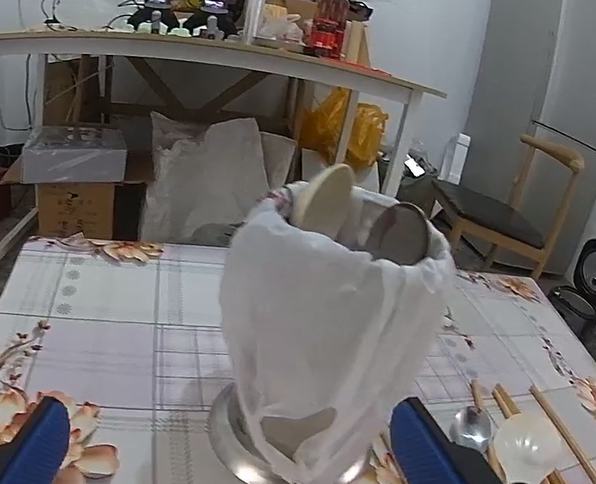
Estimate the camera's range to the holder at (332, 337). The holder at (332, 337) sits about 19 cm away.
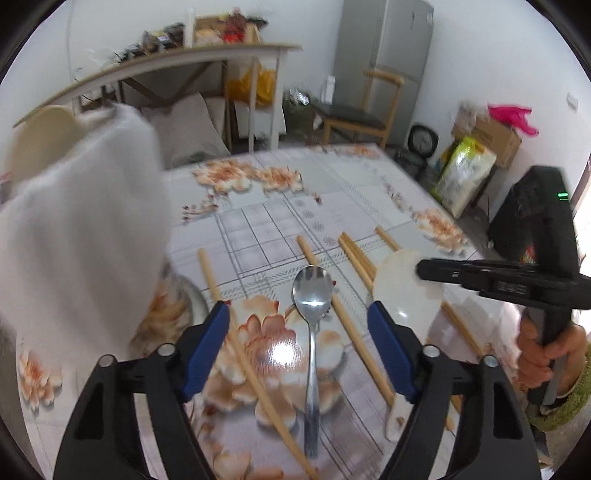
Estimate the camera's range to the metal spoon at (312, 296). The metal spoon at (312, 296) sits about 20 cm away.
